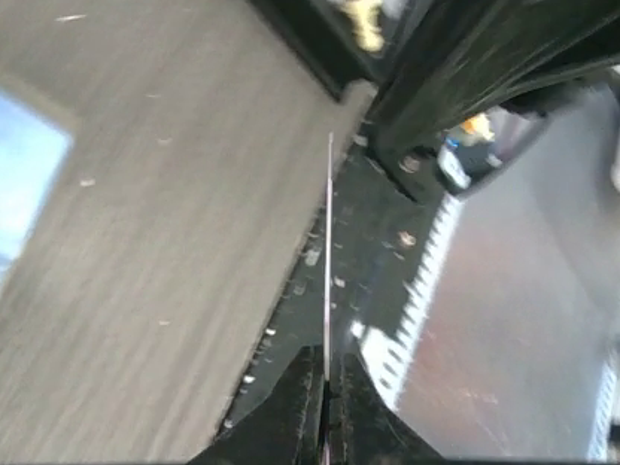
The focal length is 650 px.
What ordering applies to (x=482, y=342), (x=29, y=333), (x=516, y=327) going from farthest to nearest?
(x=516, y=327) > (x=482, y=342) > (x=29, y=333)

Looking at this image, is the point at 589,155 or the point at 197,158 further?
the point at 589,155

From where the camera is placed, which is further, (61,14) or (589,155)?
(589,155)

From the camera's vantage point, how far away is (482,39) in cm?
10.8

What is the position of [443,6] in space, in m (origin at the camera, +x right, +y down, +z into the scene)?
(0.022, -0.037, 0.107)

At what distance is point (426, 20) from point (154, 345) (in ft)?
0.833

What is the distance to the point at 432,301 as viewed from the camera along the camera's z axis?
0.497 m

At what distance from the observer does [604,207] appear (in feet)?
2.538

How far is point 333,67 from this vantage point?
0.418 m

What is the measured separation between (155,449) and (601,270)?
23.89 inches

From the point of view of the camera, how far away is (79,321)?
0.981ft

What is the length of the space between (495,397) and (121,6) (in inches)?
16.76

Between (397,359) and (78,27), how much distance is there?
29.2 cm

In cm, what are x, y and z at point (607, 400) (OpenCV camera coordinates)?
(34.9, 19.7, 72.9)

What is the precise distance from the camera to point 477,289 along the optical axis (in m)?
0.547

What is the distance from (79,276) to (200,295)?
68 millimetres

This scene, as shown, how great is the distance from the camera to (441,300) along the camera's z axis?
50.6cm

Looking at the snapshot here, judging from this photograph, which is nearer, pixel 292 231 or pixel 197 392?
pixel 197 392

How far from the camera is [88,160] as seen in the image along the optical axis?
12.24 inches

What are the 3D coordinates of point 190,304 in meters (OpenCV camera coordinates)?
(-0.063, 0.039, 0.342)

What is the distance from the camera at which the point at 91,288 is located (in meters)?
0.305

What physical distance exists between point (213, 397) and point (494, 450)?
0.305 meters

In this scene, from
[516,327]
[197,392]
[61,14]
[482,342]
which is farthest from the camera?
[516,327]
